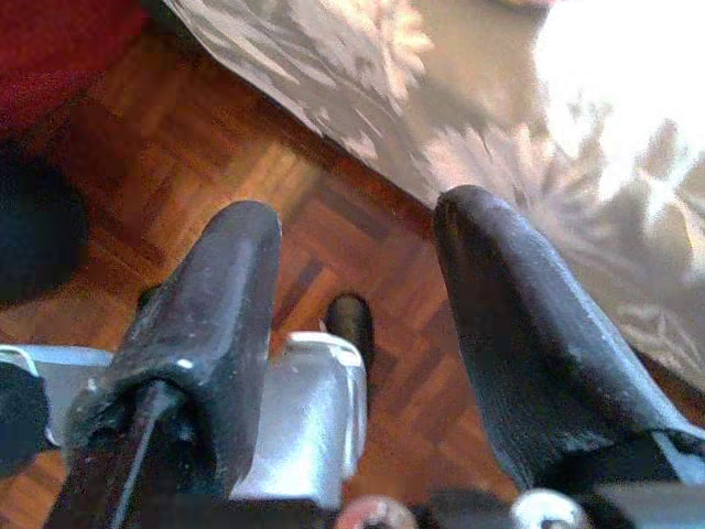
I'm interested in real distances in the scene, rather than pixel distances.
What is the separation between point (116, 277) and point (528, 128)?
64.6 cm

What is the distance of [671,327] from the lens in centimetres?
41.0

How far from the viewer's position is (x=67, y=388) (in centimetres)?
37.2

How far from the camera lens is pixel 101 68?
672mm

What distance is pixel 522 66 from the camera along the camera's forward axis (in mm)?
260

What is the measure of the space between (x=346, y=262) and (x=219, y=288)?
2.029ft

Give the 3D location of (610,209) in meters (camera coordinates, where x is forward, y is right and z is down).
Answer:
(0.297, 0.180, -0.033)

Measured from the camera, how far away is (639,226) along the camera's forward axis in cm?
29.6

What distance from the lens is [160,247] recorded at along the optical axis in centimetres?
69.6

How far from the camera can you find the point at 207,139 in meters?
0.686

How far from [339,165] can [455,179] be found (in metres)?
0.322

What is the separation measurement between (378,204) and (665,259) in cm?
41.9

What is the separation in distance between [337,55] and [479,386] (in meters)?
0.290

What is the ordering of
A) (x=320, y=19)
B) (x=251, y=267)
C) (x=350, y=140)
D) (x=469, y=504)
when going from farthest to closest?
(x=350, y=140) → (x=320, y=19) → (x=251, y=267) → (x=469, y=504)

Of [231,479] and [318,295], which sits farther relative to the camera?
[318,295]

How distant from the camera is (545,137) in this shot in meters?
0.281

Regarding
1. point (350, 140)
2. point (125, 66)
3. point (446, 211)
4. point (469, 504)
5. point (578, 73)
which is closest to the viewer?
point (469, 504)

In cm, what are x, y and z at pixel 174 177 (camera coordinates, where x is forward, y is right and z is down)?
(69.2, -27.0, -12.6)

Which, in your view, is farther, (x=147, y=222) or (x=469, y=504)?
(x=147, y=222)

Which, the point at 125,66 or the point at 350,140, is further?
the point at 125,66

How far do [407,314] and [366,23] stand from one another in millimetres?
475

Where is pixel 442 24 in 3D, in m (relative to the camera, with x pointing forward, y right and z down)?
(0.261, 0.057, -0.139)

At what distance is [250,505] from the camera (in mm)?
49
